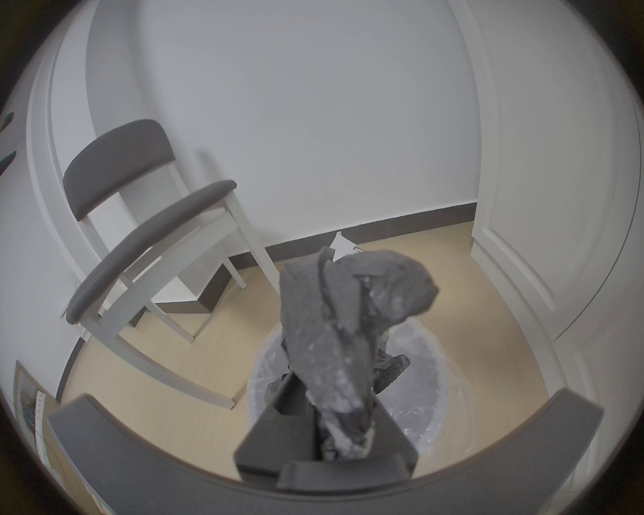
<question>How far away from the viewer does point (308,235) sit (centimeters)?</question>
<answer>About 74.8 centimeters.</answer>
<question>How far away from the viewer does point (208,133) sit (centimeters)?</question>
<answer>About 48.8 centimeters.</answer>
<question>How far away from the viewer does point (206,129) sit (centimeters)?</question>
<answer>About 47.6 centimeters.</answer>
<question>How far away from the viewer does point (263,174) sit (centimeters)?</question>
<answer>About 59.2 centimeters.</answer>
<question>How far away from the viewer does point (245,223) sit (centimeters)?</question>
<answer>About 33.4 centimeters.</answer>
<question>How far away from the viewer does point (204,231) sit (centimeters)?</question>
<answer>About 27.0 centimeters.</answer>
